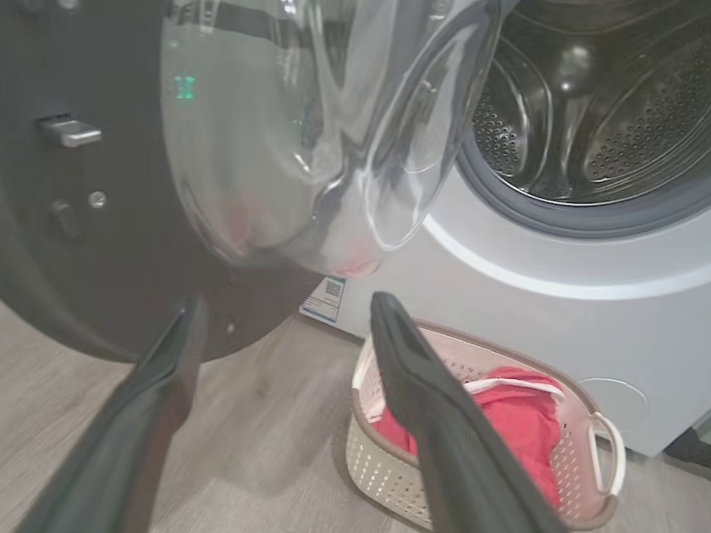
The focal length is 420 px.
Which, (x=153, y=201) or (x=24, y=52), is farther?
(x=153, y=201)

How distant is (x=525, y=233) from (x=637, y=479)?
446 millimetres

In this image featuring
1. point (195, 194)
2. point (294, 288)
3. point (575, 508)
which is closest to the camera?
point (195, 194)

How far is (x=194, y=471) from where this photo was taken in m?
0.519

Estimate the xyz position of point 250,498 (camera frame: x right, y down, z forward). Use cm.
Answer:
(-13.4, 29.9, 50.7)

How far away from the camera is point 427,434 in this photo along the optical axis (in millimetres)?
74

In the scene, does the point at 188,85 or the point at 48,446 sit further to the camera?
the point at 48,446

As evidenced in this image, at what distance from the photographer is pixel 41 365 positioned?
1.958 feet

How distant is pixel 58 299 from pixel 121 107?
87 millimetres

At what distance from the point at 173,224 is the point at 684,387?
696 millimetres

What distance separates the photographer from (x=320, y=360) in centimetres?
73.3

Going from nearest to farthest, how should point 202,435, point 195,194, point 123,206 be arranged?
point 123,206, point 195,194, point 202,435

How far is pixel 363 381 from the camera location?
1.715 ft

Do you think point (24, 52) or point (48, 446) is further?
point (48, 446)

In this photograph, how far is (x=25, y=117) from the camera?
0.419 ft

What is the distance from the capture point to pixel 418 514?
498 mm

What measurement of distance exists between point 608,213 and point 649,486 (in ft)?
1.472

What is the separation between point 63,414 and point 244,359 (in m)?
0.283

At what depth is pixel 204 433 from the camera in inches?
22.36

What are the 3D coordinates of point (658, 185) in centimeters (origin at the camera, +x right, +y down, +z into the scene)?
(35.3, -9.4, 52.9)

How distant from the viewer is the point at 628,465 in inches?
27.39

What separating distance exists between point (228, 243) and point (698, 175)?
1.732 feet

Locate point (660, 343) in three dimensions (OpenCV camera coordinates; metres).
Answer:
(0.396, 0.101, 0.581)
